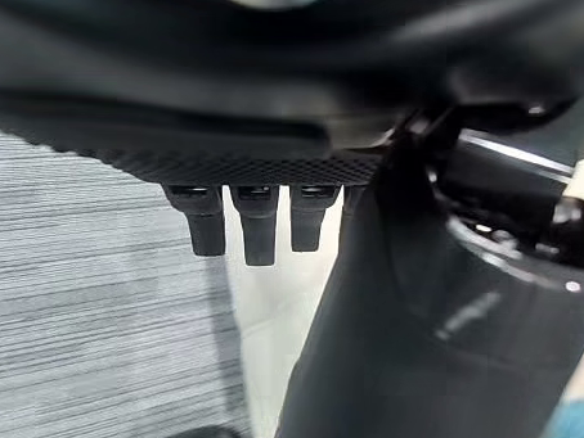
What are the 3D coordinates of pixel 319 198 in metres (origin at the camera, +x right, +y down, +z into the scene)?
(0.008, -0.006, 0.118)

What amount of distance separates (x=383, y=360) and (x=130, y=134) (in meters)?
0.056

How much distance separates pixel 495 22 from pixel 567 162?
2.5cm

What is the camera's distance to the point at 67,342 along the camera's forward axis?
54.3 centimetres

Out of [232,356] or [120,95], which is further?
[232,356]

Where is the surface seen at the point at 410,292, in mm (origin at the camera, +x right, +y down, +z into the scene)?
(19, 12, 62)

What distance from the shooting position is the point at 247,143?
64mm

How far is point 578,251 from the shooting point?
60 millimetres

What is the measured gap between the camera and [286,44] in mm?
49

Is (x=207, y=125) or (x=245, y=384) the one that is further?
(x=245, y=384)

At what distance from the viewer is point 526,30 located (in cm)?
4.8

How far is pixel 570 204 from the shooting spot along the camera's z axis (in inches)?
2.52

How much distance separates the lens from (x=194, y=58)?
0.050 meters

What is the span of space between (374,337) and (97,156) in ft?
0.197

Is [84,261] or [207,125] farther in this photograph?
[84,261]

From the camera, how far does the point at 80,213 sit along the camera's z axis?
0.589m

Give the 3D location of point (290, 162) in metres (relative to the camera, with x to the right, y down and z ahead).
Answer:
(0.000, -0.012, 0.082)

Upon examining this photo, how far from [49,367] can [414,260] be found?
24.23 inches

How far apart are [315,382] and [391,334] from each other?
25 millimetres

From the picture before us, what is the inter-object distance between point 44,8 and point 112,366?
0.596 m

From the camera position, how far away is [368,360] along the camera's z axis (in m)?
0.069
